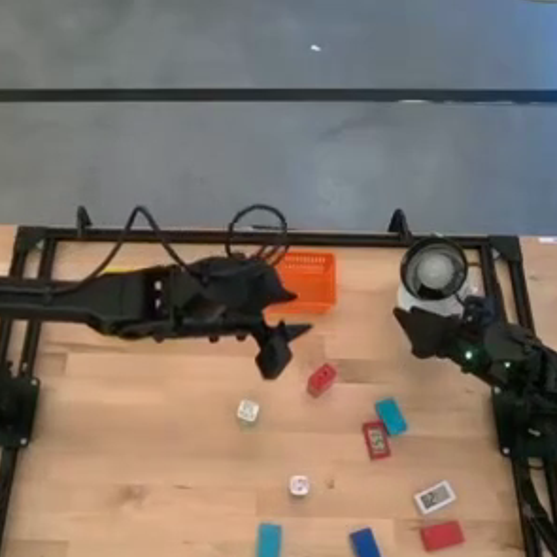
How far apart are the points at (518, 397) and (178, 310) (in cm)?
54.9
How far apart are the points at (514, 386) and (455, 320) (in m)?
0.154
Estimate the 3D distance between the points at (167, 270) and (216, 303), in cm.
8.9
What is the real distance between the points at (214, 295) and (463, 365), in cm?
46.1
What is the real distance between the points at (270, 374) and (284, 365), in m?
0.022
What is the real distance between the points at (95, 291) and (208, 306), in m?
0.134
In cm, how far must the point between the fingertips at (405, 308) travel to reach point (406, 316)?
5.2
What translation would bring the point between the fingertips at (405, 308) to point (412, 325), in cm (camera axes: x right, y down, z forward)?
-0.2, 2.9, -5.7
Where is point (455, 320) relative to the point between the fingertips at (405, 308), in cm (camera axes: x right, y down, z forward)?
8.4, 1.9, -0.3
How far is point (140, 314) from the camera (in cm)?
68.2
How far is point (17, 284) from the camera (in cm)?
67.1
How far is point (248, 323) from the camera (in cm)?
76.4
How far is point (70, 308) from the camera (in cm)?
67.4
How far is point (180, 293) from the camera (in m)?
0.672
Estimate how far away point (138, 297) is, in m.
0.690
